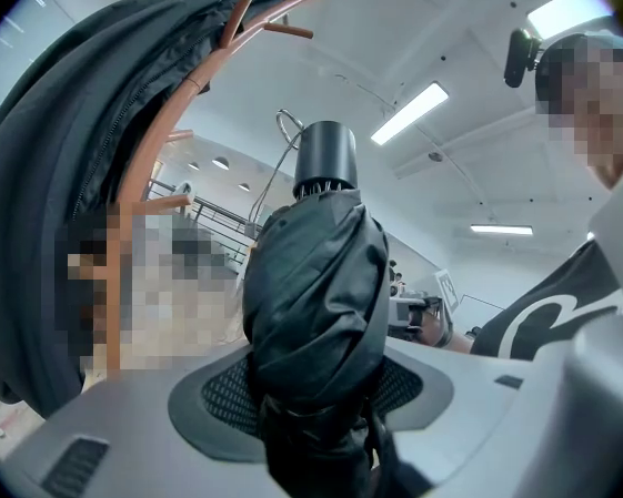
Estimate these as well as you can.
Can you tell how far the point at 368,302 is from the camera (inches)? 2.5
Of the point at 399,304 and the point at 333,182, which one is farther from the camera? point at 399,304
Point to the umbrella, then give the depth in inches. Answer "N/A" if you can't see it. 320,295, 2.4 in
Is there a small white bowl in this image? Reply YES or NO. NO.
